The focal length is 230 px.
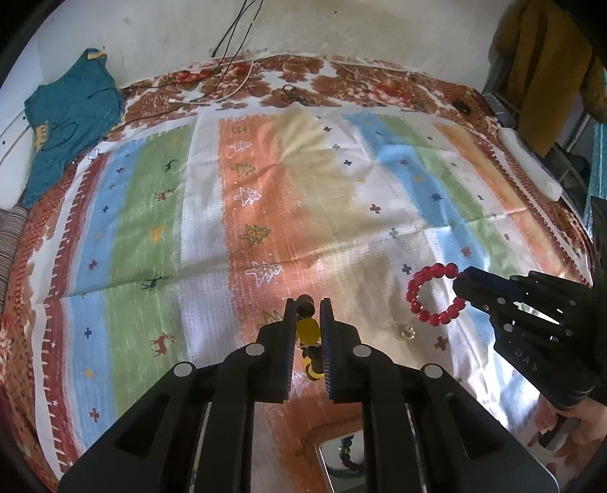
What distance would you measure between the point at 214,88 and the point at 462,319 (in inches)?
31.77

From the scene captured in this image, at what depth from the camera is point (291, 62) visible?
612 millimetres

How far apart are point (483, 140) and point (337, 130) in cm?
65.3

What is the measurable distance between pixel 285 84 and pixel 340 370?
74.5 centimetres

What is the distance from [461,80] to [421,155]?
86.0cm

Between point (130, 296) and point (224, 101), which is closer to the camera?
point (130, 296)

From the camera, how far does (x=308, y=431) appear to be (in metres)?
0.189

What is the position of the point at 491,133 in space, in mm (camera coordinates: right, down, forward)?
(810, -516, 690)

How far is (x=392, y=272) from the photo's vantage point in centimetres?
30.1

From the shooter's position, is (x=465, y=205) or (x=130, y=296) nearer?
(x=130, y=296)

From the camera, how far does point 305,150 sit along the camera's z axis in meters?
0.415

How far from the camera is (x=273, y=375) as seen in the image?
0.067 m

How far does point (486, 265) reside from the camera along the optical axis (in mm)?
330

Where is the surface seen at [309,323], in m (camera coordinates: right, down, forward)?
(0.001, 0.037, 0.113)

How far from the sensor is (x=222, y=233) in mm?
303

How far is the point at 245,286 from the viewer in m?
0.261

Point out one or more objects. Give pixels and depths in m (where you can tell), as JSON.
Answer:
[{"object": "red bead bracelet", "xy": [434, 292]}, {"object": "bed", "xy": [213, 190], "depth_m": 0.337}]

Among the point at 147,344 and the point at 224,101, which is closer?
the point at 147,344
